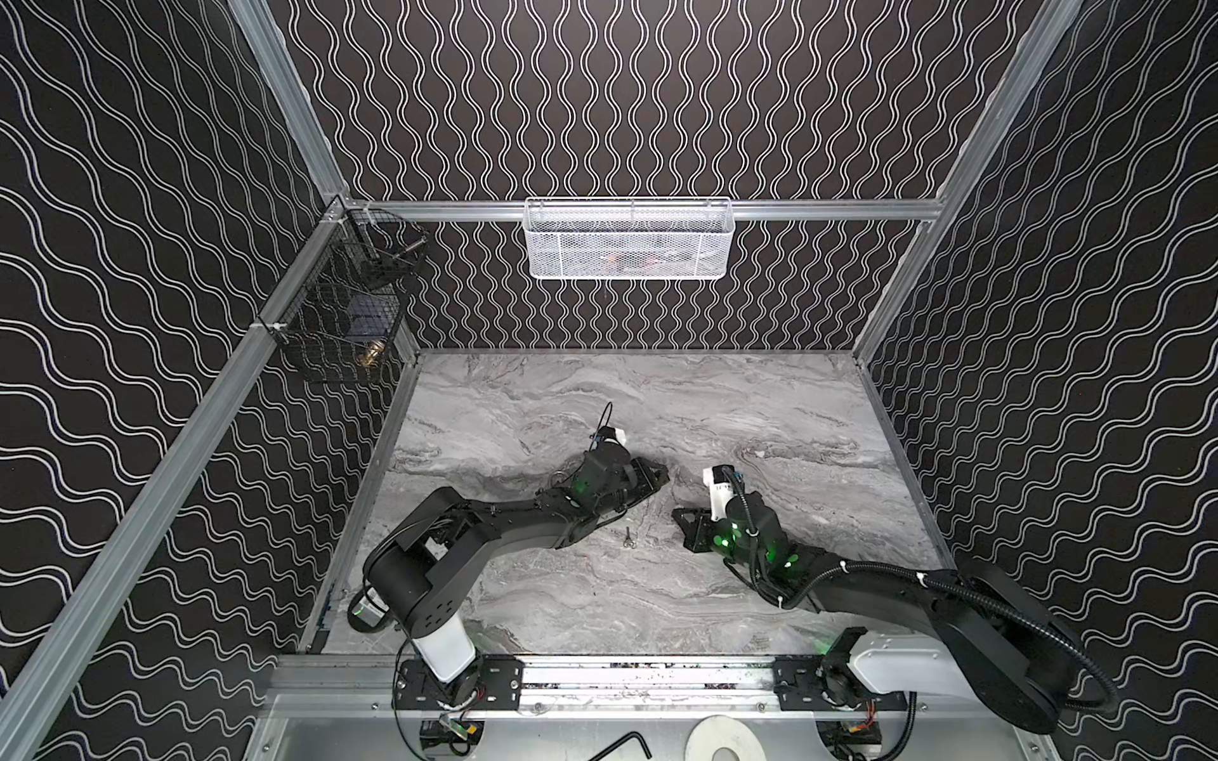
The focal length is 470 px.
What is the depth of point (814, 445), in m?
1.055
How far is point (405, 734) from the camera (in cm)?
71.5
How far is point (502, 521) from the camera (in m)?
0.530
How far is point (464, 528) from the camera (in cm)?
51.7
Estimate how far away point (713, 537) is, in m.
0.758
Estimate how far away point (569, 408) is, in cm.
111.9
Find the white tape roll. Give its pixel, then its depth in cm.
(715, 732), 71.4 cm
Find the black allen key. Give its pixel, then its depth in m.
(635, 734), 0.714 m
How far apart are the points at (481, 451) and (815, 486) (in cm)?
71.8
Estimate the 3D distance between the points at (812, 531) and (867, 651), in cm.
32.1
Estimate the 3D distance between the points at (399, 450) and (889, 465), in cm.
106.2
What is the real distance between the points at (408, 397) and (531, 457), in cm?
36.7
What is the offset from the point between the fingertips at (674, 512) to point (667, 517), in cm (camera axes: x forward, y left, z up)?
7.8, 0.4, -3.0
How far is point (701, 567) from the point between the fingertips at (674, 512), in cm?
12.2
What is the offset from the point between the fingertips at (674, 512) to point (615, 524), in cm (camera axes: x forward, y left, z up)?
6.7, 10.7, -4.1
